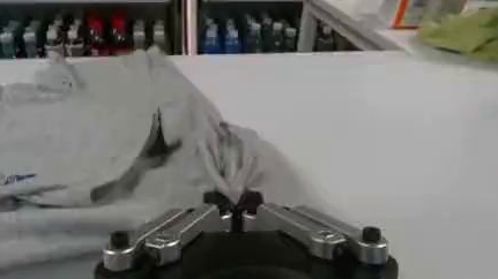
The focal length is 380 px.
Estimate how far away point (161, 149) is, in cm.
34.2
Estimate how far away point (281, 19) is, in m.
1.484
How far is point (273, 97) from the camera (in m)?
0.490
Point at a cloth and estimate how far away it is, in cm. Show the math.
Position in the image: (482, 32)
Opposite edges: (469, 12), (484, 59)
Span in the image = sqrt((484 - 469)^2 + (59 - 12)^2) = 49 px
Physical span ≈ 8.8 cm
Depth = focal length * physical span / span in the image = 380 * 8.8 / 49 = 68.2 cm
